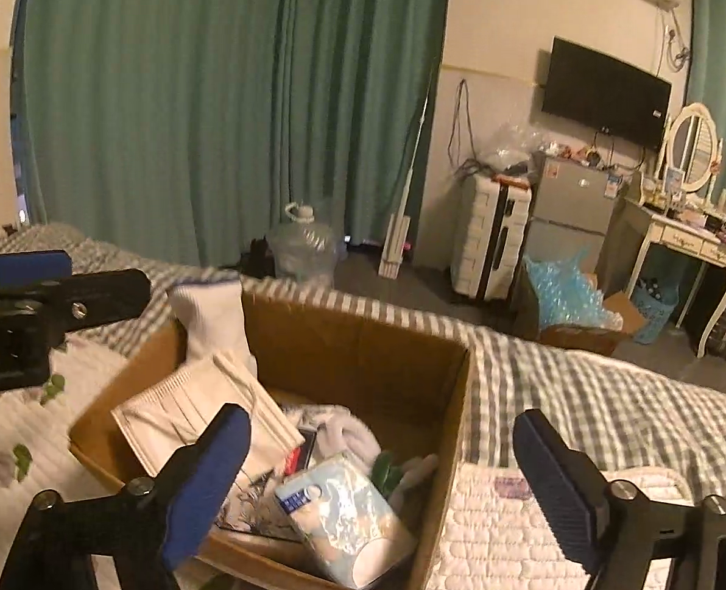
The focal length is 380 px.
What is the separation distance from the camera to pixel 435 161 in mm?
1912

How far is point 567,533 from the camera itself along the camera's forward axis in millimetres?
65

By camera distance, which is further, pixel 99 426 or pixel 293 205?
pixel 293 205

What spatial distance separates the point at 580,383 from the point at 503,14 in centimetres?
193.4

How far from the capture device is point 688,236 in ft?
4.242

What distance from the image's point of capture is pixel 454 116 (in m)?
1.774

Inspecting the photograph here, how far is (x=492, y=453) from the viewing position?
0.994 feet

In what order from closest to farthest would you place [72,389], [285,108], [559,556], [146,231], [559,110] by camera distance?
[559,556] < [72,389] < [146,231] < [559,110] < [285,108]

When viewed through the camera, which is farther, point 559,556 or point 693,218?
point 693,218

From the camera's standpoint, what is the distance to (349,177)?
211.4cm

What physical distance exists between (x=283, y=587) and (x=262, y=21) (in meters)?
2.161

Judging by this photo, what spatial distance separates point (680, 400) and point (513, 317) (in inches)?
54.22

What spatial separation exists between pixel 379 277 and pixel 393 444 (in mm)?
1741

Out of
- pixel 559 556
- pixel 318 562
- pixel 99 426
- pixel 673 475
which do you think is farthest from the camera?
pixel 673 475

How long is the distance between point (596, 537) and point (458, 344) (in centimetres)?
20.7

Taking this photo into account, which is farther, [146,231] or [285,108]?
[285,108]

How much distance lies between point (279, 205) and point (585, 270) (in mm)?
1729

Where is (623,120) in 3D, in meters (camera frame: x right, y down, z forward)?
(1.335, -0.925, 1.455)

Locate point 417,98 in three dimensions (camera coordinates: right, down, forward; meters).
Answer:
(0.284, -1.070, 1.833)

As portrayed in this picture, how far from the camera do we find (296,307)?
11.39 inches

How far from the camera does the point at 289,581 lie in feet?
0.445

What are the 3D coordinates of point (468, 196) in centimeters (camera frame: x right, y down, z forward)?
(48.7, -46.3, 167.4)

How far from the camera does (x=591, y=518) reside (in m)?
0.059
